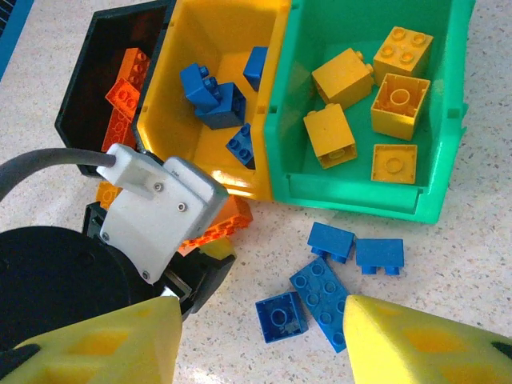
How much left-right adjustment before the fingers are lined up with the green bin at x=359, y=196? Right 72 mm
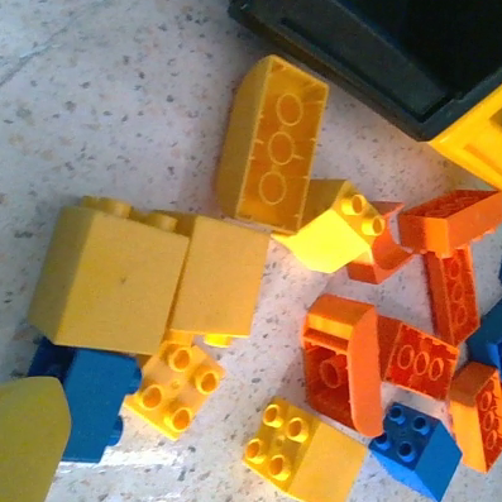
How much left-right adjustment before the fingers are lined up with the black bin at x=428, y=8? Right 61 mm
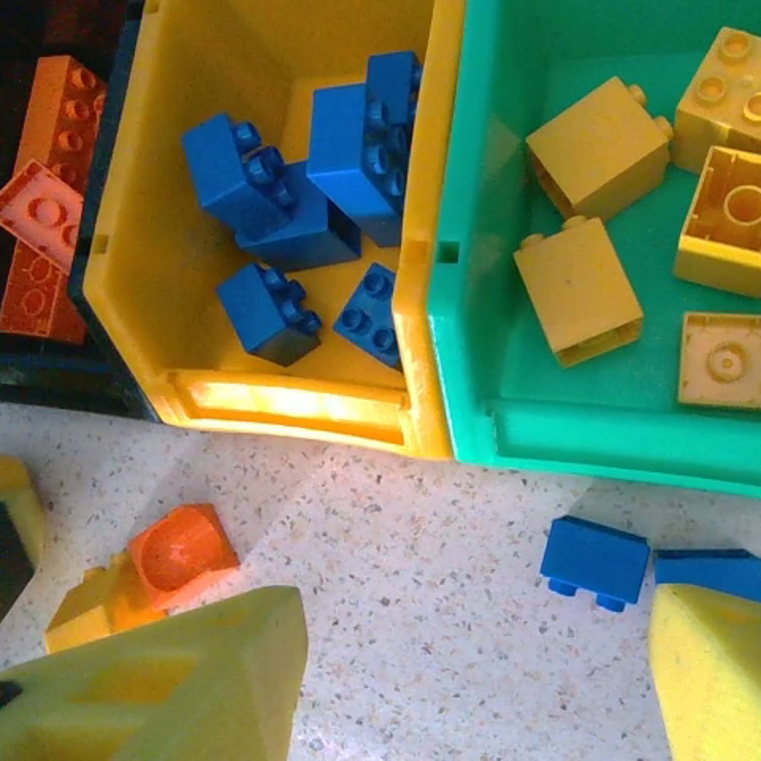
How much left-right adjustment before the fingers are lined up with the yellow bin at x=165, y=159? Left 110 mm
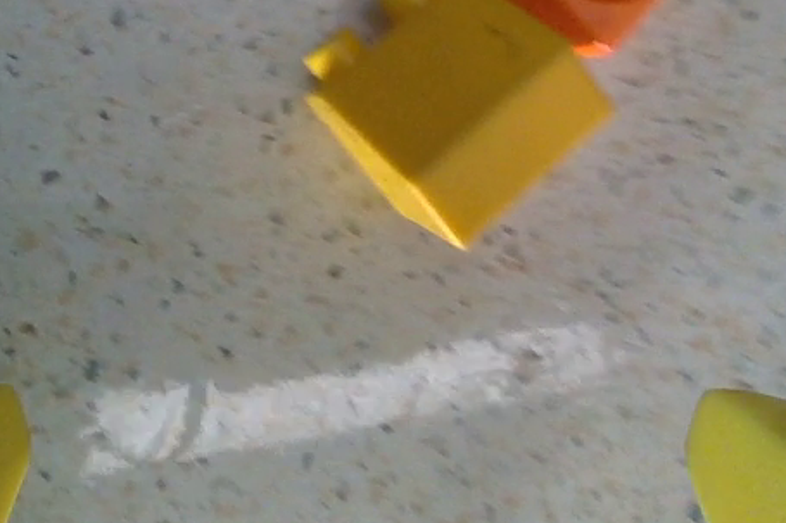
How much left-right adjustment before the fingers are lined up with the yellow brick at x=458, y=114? Right 14 mm
